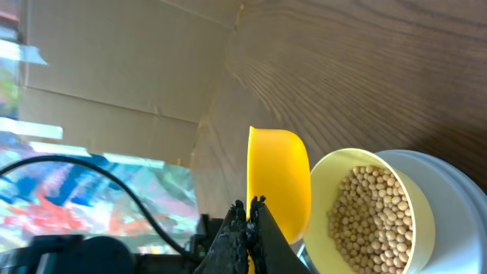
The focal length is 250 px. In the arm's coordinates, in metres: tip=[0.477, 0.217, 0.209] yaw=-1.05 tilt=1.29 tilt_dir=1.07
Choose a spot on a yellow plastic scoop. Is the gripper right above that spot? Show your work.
Yellow plastic scoop: at (278, 164)
Where the gripper would land: (469, 252)
Gap right in the picture ≈ 0.003 m
Gap up in the picture ≈ 0.029 m
Picture right, in the arm's axes = (cos(yaw), sin(yaw)) = (cos(-1.05), sin(-1.05)) = (0.498, -0.867)
Picture up, in the arm's axes = (-sin(yaw), cos(yaw)) = (0.867, 0.498)
Move = gap right × picture right + gap up × picture up = 0.003 × (0.498, -0.867) + 0.029 × (0.867, 0.498) = (0.027, 0.012) m
New position = tip + move = (0.477, 0.217) + (0.027, 0.012) = (0.504, 0.229) m
Distance to move = √(0.027² + 0.012²) = 0.030 m
Lined up (within 0.02 m)? 0.030 ≥ 0.02, so no
